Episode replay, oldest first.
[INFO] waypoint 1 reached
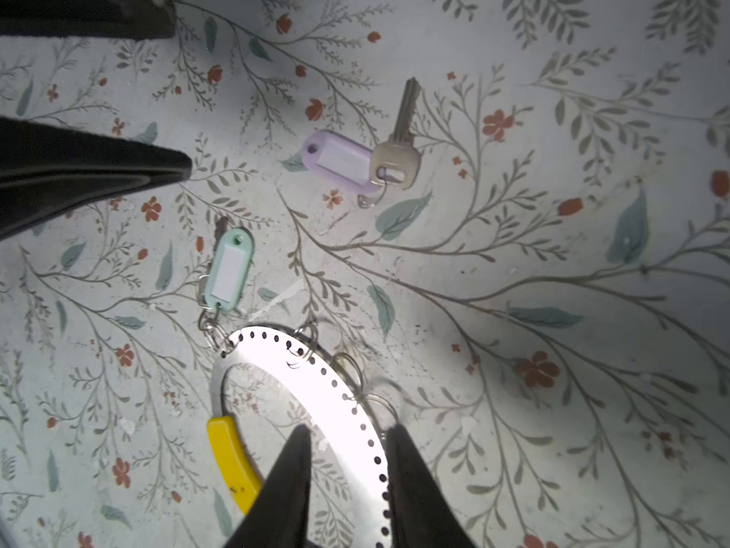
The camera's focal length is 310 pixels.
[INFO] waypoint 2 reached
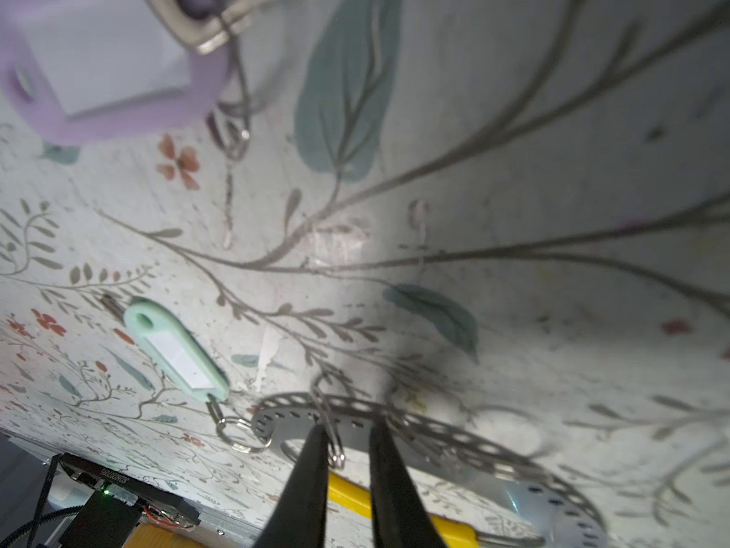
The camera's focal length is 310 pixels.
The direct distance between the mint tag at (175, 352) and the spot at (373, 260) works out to 8.6 centimetres.
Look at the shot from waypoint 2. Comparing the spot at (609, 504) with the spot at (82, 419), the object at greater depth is the spot at (82, 419).
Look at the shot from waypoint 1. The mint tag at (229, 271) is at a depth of 18.0 centimetres.
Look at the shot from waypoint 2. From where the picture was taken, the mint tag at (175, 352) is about 10.6 centimetres away.
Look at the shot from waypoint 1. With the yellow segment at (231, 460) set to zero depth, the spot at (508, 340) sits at -3.1 centimetres.
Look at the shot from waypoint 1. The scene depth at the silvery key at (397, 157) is 15.5 centimetres.
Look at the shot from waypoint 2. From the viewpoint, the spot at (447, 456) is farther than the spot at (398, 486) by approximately 3.4 centimetres.
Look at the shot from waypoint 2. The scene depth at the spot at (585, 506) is 10.1 centimetres.
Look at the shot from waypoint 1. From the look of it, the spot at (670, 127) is 13.0 centimetres from the camera.
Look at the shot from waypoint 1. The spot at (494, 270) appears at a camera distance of 14.6 centimetres.
